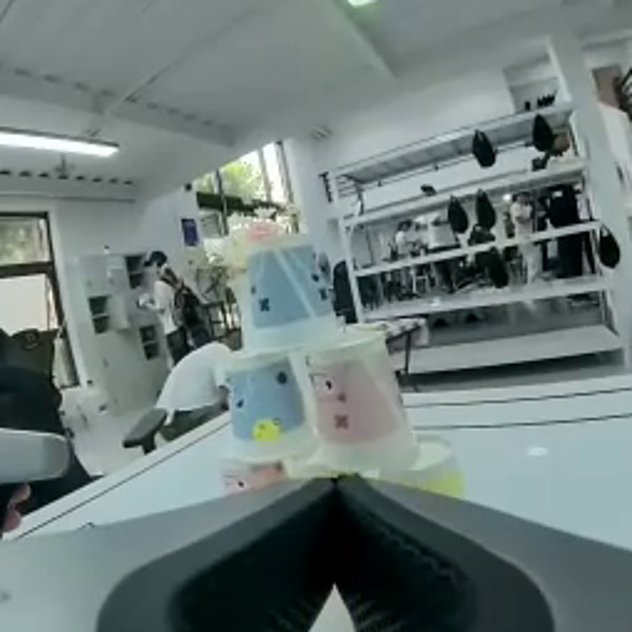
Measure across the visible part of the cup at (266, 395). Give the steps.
Actual size ~ 8.5 cm
Endpoints: (261, 353), (276, 462)
Size in the image = sqrt((276 - 261)**2 + (462 - 353)**2) = 110 px
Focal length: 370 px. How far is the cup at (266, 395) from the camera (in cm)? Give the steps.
Distance = focal length * actual size / size in the image = 370 * 8.5 / 110 = 28.6 cm
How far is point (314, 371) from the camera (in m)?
0.253
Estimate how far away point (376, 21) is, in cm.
255.6
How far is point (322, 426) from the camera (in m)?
0.253
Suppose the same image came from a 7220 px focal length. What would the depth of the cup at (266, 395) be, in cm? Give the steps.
Distance = focal length * actual size / size in the image = 7220 * 8.5 / 110 = 557.9 cm
